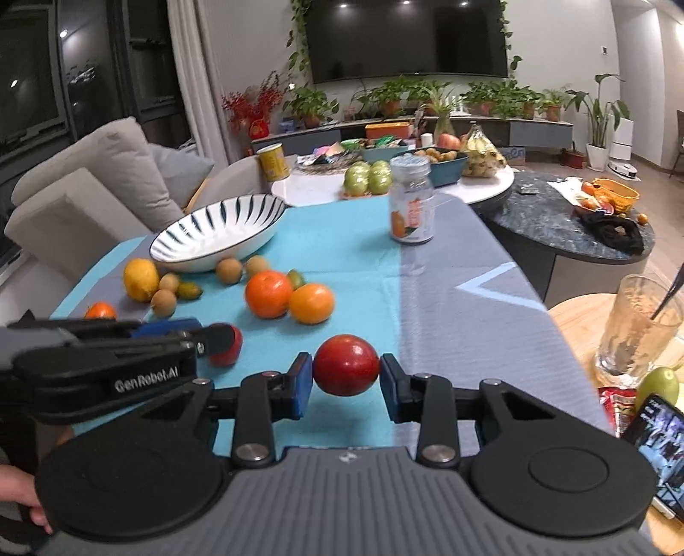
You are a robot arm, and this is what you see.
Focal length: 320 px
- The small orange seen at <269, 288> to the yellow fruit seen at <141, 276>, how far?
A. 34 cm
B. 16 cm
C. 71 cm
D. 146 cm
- B.
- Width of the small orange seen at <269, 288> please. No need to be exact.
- 4 cm.
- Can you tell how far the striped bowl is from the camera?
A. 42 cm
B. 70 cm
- A.
